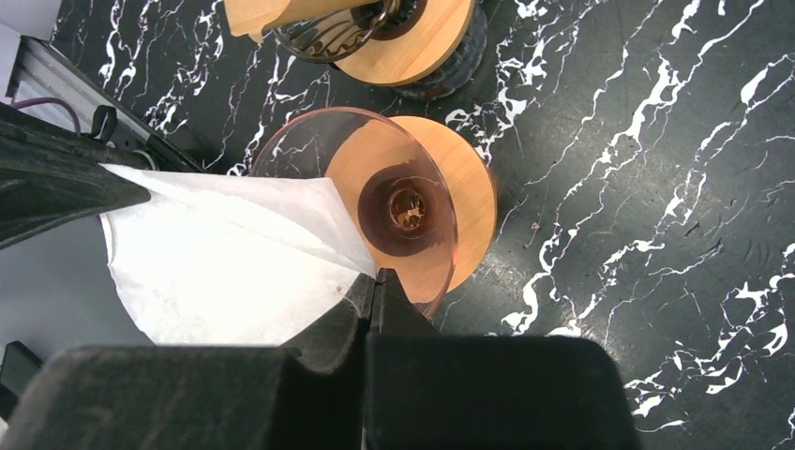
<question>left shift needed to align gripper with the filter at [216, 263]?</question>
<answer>yes</answer>
